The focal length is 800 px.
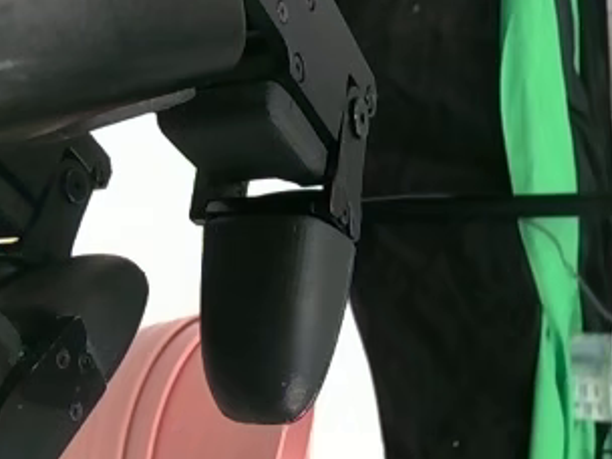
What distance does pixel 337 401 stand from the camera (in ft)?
1.919

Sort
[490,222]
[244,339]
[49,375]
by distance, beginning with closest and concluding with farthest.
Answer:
1. [49,375]
2. [244,339]
3. [490,222]

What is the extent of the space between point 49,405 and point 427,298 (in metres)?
0.831

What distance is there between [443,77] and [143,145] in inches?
21.16

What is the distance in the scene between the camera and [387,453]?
0.972 meters

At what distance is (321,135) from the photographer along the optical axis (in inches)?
5.94

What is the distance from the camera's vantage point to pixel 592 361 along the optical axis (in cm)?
102.3

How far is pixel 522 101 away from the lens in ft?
2.753

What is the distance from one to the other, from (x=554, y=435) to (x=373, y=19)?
0.509 meters

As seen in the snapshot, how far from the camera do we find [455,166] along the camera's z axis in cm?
87.9

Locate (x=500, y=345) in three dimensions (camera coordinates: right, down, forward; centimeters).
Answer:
(21.6, 13.1, 90.1)

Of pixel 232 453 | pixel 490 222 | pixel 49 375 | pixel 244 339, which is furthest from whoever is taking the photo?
pixel 490 222

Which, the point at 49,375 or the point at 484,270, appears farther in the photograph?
the point at 484,270

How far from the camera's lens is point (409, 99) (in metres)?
0.870

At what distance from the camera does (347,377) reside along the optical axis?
1.992ft

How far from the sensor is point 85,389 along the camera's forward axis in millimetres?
117

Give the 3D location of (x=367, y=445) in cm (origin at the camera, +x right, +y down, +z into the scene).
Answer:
(4.9, 17.6, 64.2)

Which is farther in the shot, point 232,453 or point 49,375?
point 232,453

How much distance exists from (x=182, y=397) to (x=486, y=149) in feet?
2.149

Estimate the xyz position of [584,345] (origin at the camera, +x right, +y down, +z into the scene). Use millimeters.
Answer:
(358, 151, 1042)

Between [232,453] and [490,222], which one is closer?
[232,453]

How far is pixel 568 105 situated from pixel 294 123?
0.964 m
